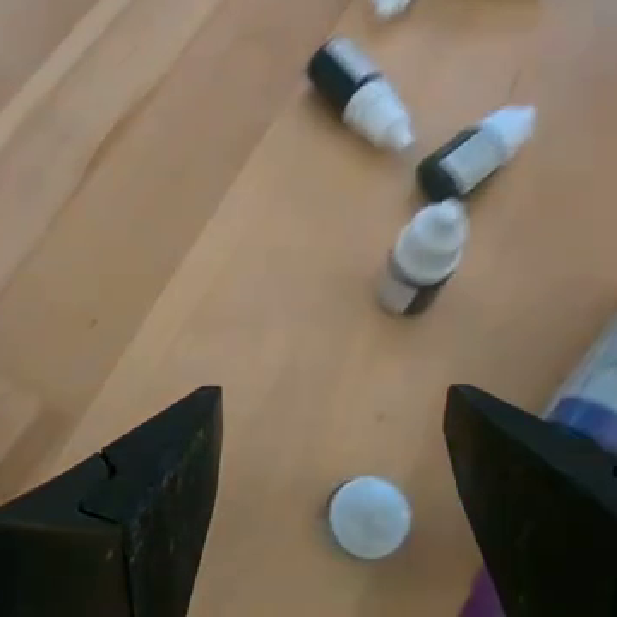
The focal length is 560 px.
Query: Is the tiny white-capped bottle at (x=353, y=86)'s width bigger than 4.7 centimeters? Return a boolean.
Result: False
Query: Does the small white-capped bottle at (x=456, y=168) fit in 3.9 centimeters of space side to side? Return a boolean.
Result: True
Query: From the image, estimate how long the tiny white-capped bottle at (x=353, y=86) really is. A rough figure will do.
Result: 5 centimeters
